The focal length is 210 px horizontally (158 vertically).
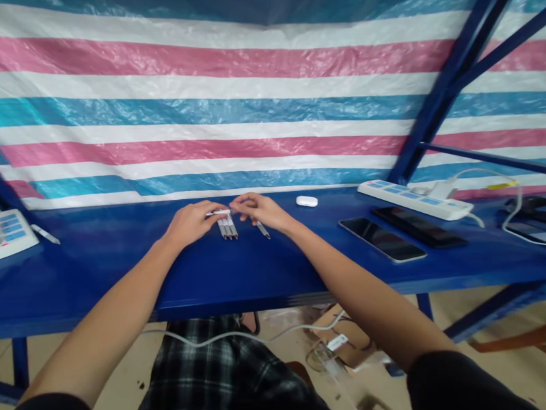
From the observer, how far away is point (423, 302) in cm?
81.8

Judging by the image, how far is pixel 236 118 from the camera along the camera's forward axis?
545 mm

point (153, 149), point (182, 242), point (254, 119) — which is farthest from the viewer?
point (254, 119)

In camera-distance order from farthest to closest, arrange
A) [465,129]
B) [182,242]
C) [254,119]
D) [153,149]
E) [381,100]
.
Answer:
[465,129] → [381,100] → [254,119] → [153,149] → [182,242]

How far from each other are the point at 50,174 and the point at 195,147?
0.415 m

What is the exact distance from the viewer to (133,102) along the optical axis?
419 millimetres

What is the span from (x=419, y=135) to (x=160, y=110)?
2.275ft

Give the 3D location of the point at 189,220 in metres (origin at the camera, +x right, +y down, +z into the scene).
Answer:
(-0.150, 0.038, 0.369)

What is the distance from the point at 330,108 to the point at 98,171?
2.216 ft

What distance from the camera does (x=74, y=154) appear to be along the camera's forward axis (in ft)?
1.465

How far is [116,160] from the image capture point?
1.507 ft

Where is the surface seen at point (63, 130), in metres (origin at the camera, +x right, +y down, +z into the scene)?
(-0.490, -0.233, 0.393)

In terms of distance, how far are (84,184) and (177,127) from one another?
355 millimetres

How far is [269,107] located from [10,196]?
77.8 cm

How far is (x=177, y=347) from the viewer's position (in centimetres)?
40.6

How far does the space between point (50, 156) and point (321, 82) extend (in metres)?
0.744

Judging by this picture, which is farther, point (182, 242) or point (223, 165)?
point (223, 165)

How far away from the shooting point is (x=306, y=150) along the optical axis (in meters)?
0.695

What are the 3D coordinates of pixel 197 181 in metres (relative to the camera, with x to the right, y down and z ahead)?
(-0.223, -0.094, 0.608)

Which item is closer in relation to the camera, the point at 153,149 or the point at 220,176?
the point at 153,149

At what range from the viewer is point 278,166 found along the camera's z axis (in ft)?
2.280

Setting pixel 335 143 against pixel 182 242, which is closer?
pixel 182 242

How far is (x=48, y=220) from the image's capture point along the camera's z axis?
508mm
